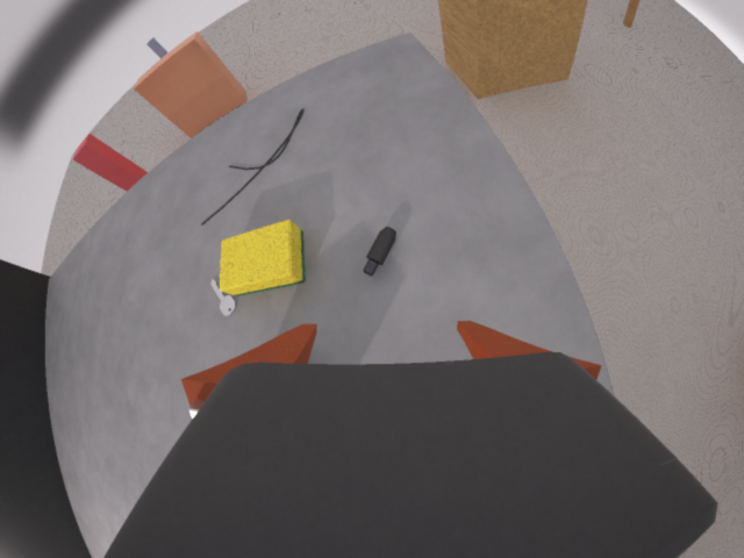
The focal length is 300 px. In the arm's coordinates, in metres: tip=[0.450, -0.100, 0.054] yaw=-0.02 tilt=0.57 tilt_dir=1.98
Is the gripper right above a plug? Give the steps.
Plug: pixel (379, 250)
Where the gripper would land: (413, 338)
Error right in the image ≈ -0.025 m
Error up in the image ≈ 0.078 m
Image right, in the arm's axes = (cos(yaw), sin(yaw)) = (cos(-0.02), sin(-0.02)) = (1.000, -0.020)
Image up, in the arm's axes = (-sin(yaw), cos(yaw)) = (0.020, 1.000)
Move = error right × image right + error up × image up = -0.025 × (1.000, -0.020) + 0.078 × (0.020, 1.000) = (-0.023, 0.079) m
Target = tip + move = (0.450, -0.100) + (-0.023, 0.079) = (0.427, -0.021) m
Length of the move = √((-0.023)² + 0.079²) = 0.082 m
Lined up (within 0.02 m)? 0.082 ≥ 0.02, so no
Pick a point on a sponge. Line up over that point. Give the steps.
Sponge: pixel (263, 259)
Where the gripper would land: (413, 338)
Error right in the image ≈ -0.138 m
Error up in the image ≈ 0.076 m
Image right, in the arm's axes = (cos(yaw), sin(yaw)) = (cos(-0.02), sin(-0.02)) = (1.000, -0.020)
Image up, in the arm's axes = (-sin(yaw), cos(yaw)) = (0.020, 1.000)
Move = error right × image right + error up × image up = -0.138 × (1.000, -0.020) + 0.076 × (0.020, 1.000) = (-0.136, 0.079) m
Target = tip + move = (0.450, -0.100) + (-0.136, 0.079) = (0.314, -0.021) m
Length of the move = √((-0.136)² + 0.079²) = 0.157 m
Lined up to begin with (within 0.02 m)? 0.157 ≥ 0.02, so no
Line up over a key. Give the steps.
Key: pixel (226, 301)
Where the gripper would land: (413, 338)
Error right in the image ≈ -0.207 m
Error up in the image ≈ 0.042 m
Image right, in the arm's axes = (cos(yaw), sin(yaw)) = (cos(-0.02), sin(-0.02)) = (1.000, -0.020)
Image up, in the arm's axes = (-sin(yaw), cos(yaw)) = (0.020, 1.000)
Move = error right × image right + error up × image up = -0.207 × (1.000, -0.020) + 0.042 × (0.020, 1.000) = (-0.206, 0.046) m
Target = tip + move = (0.450, -0.100) + (-0.206, 0.046) = (0.244, -0.054) m
Length of the move = √((-0.206)² + 0.046²) = 0.211 m
Lined up to begin with (within 0.02 m)? 0.211 ≥ 0.02, so no
